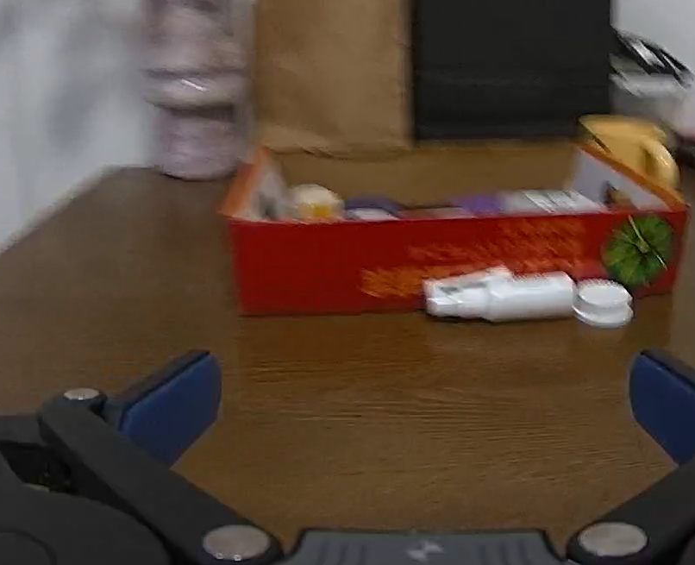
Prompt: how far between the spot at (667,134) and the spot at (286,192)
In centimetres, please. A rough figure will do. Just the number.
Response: 53

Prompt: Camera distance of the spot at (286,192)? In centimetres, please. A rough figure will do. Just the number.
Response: 64

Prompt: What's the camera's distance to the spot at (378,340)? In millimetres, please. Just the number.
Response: 415

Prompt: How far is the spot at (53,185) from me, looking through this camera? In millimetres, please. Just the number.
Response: 940

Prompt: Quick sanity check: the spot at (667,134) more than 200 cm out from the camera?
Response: No.

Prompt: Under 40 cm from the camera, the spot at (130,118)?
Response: No.

